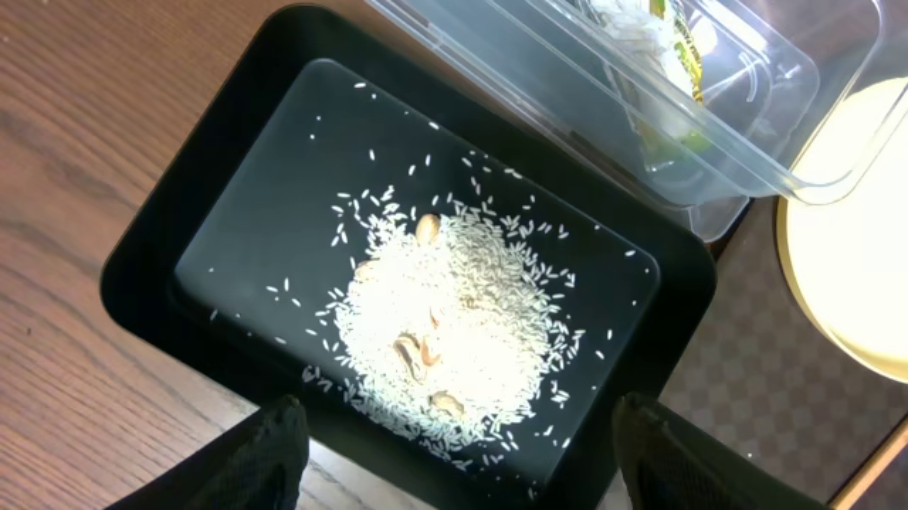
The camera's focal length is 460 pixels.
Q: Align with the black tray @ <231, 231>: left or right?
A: left
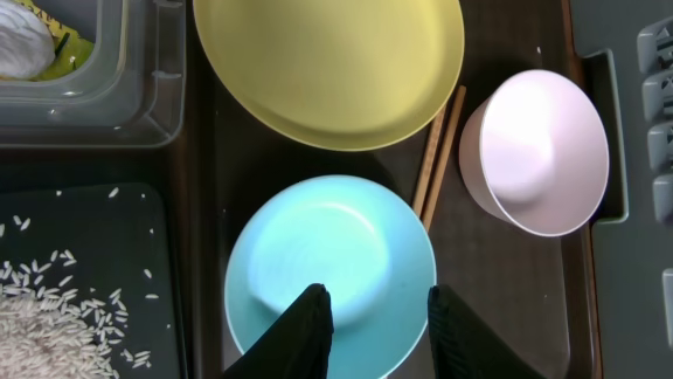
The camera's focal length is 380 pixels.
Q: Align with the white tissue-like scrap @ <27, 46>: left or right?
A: left
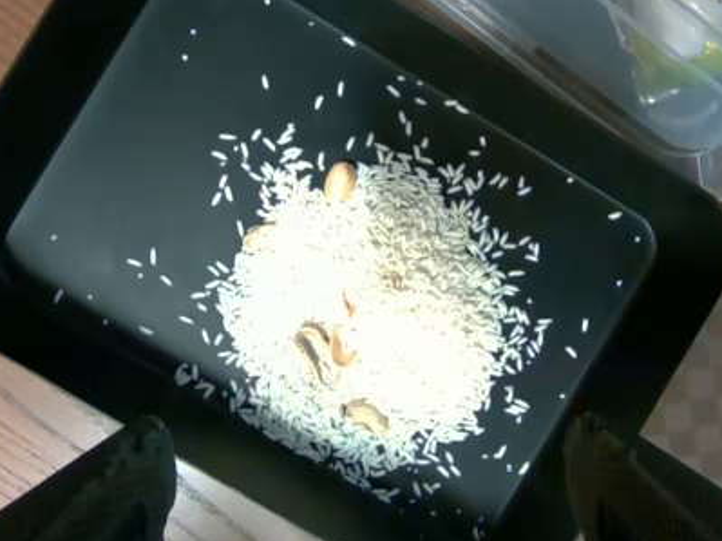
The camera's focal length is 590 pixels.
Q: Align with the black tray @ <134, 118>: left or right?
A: left
